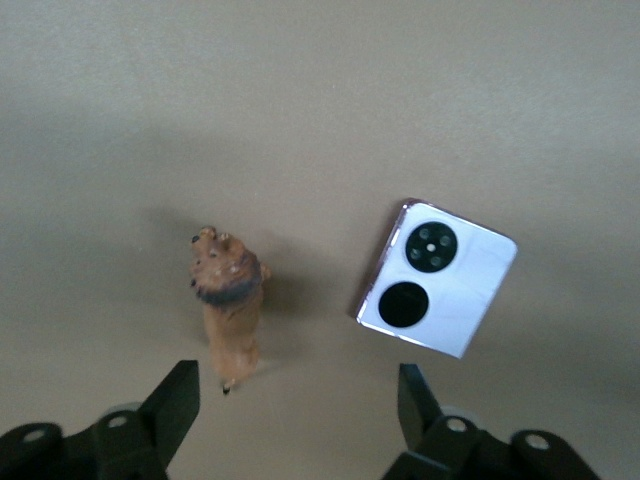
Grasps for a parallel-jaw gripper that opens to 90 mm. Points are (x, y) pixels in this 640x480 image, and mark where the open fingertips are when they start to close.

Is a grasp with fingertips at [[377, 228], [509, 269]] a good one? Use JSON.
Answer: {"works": true}

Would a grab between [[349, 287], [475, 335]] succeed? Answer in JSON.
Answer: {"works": true}

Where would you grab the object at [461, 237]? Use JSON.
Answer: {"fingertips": [[364, 250], [494, 300]]}

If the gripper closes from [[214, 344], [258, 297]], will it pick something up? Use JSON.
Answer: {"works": false, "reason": "too_narrow"}

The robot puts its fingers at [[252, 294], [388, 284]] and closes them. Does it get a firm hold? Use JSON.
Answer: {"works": false, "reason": "finger_hits_object"}

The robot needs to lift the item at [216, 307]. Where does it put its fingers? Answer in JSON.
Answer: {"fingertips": [[190, 302], [284, 303]]}

